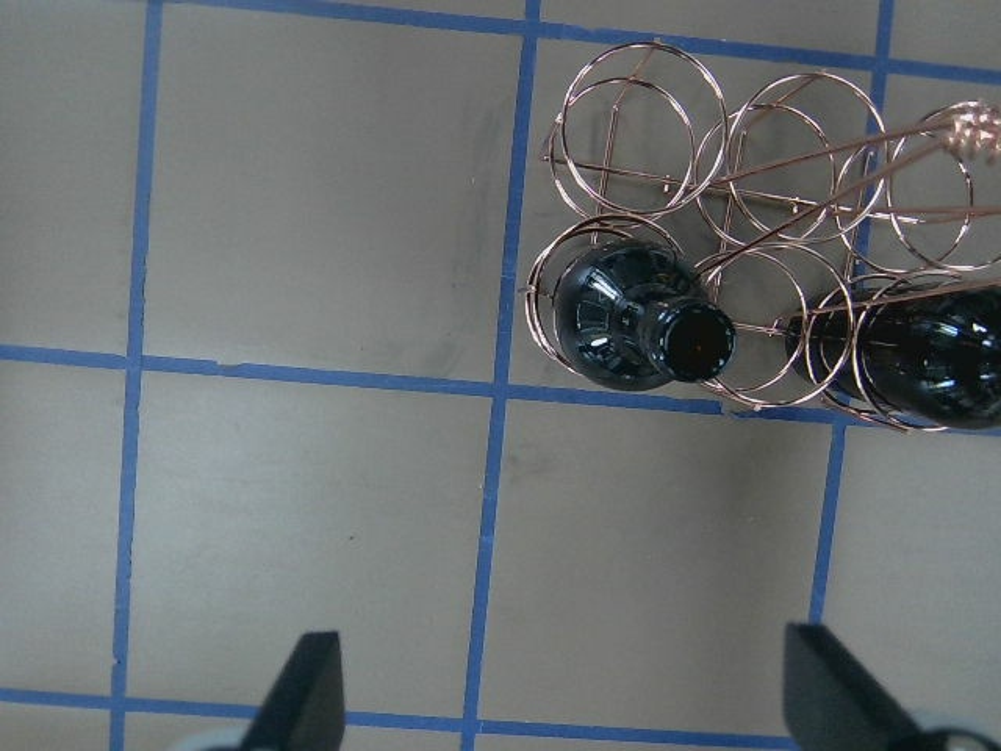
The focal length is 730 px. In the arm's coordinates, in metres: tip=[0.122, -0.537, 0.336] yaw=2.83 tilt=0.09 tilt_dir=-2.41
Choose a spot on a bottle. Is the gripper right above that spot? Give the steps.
Bottle: pixel (642, 343)
Spot straight below the gripper: (503, 453)
Error right in the picture ≈ 0.042 m
Error up in the picture ≈ 0.067 m
Picture right, in the arm's axes = (cos(yaw), sin(yaw)) = (cos(2.83), sin(2.83)) = (-0.952, 0.307)
Picture up, in the arm's axes = (-sin(yaw), cos(yaw)) = (-0.307, -0.952)
Move = error right × picture right + error up × picture up = 0.042 × (-0.952, 0.307) + 0.067 × (-0.307, -0.952) = (-0.061, -0.051) m
Goal = tip + move = (0.122, -0.537) + (-0.061, -0.051) = (0.061, -0.588) m
Distance to move = √((-0.061)² + (-0.051)²) = 0.080 m
Lined up (within 0.02 m)? 0.080 ≥ 0.02, so no
